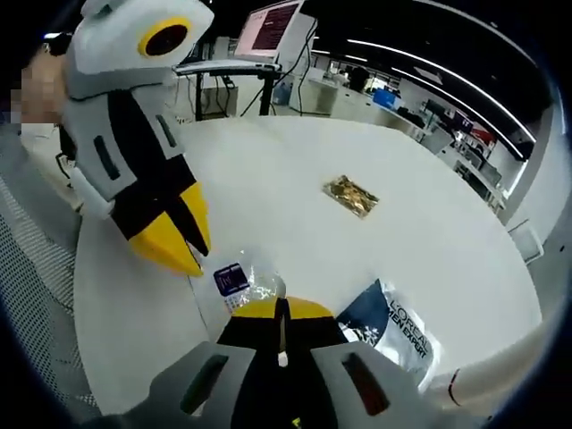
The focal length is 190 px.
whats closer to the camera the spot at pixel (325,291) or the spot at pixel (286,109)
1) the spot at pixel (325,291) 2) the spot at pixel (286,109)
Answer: 1)
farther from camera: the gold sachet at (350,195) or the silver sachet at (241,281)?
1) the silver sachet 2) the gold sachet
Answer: 2)
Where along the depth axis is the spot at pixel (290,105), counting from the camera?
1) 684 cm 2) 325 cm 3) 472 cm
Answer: 2)
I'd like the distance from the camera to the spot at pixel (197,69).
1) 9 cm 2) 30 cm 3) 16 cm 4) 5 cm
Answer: 2)
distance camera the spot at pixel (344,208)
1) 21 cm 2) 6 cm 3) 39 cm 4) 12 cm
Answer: 1)
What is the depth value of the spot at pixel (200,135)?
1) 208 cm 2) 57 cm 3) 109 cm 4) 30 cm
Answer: 4)
